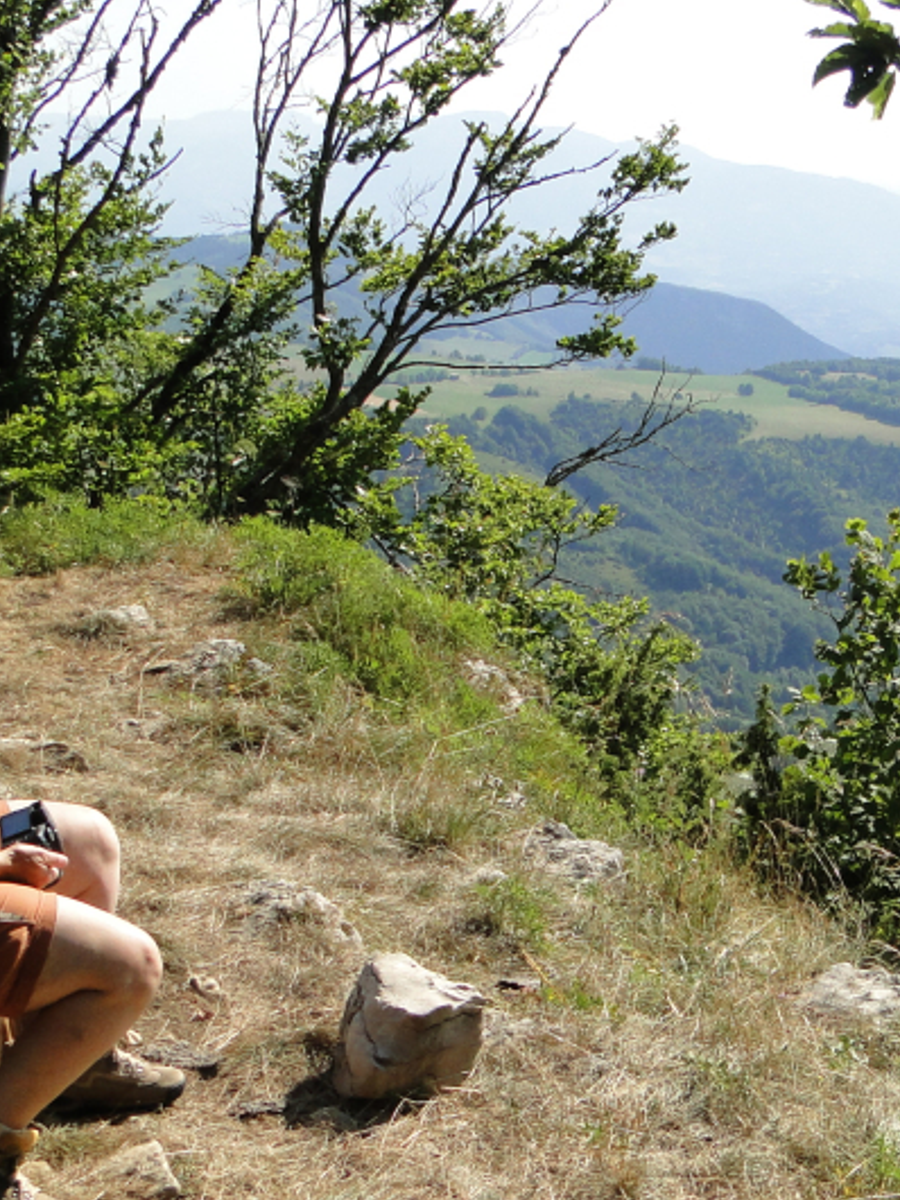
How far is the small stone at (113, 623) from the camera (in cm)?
689.1
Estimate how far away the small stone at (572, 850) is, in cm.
508.6
